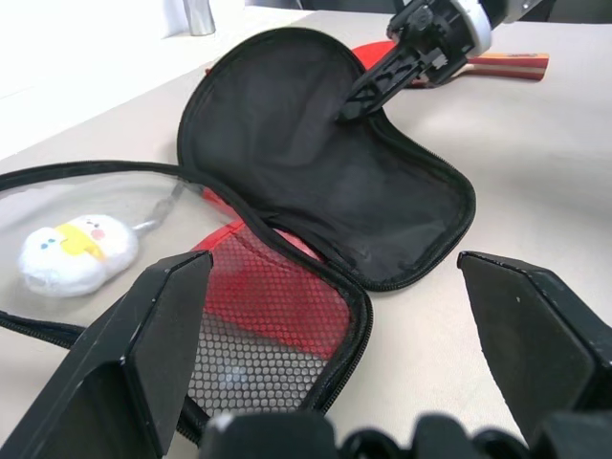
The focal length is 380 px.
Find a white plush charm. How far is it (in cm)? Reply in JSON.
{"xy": [67, 260], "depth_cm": 22.6}
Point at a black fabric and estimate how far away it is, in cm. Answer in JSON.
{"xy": [379, 205], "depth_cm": 28.4}
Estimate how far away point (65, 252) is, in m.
0.23
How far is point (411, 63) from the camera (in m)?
0.28
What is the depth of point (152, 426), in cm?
6.5
